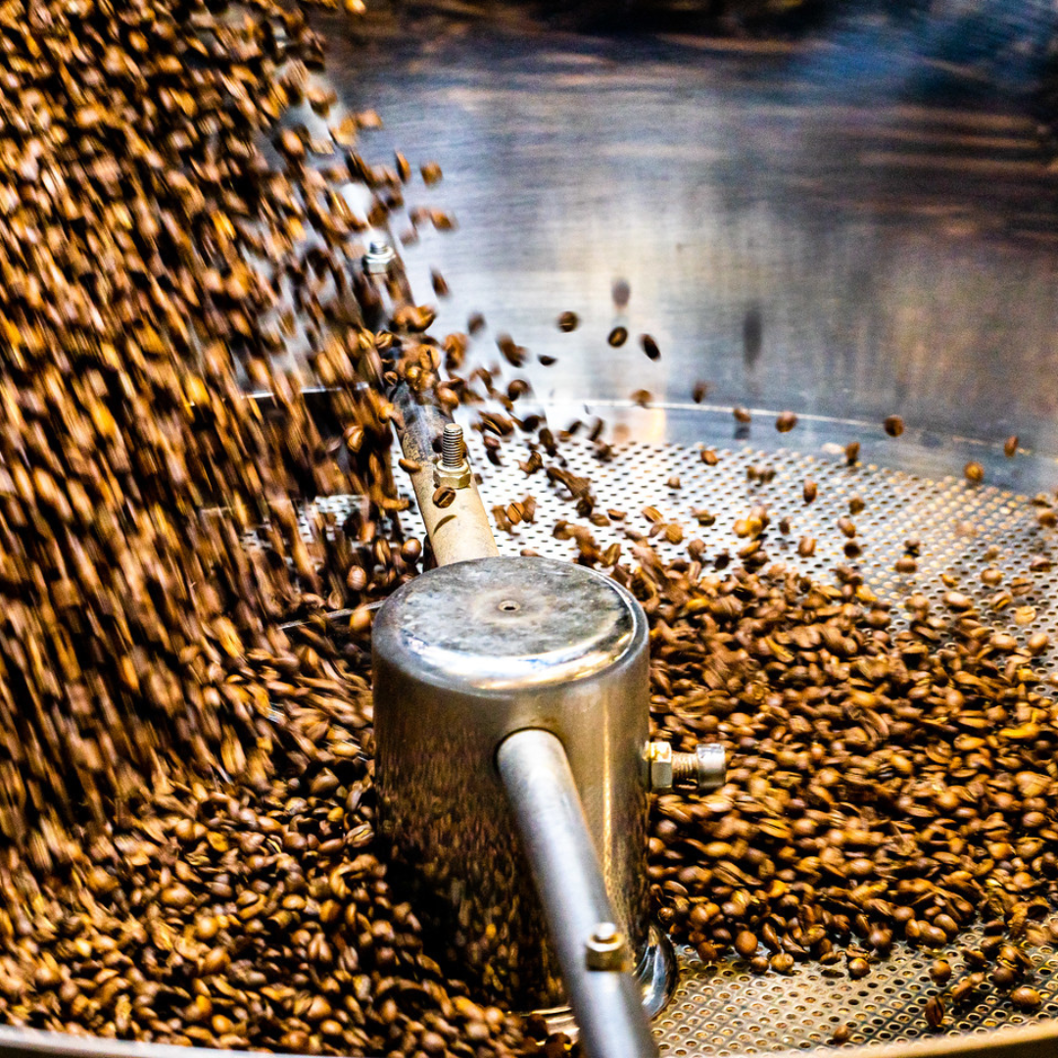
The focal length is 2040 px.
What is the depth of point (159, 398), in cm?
92.0
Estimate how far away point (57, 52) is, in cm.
94.6
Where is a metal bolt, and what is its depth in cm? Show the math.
Position in the image: (687, 767)
Opposite edges: (649, 767), (726, 767)
Apparent span = 726 - 649 = 77 px
True span ≈ 3.0 cm
Depth = focal length * true span / apparent span = 2040 * 3.0 / 77 = 79.5 cm
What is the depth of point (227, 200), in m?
0.982
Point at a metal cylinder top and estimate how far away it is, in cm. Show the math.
Position in the image: (506, 623)
Opposite edges: (375, 627), (636, 619)
Apparent span = sqrt((636 - 375)^2 + (627 - 619)^2) = 261 px
True span ≈ 10.0 cm
Depth = focal length * true span / apparent span = 2040 * 10.0 / 261 = 78.2 cm
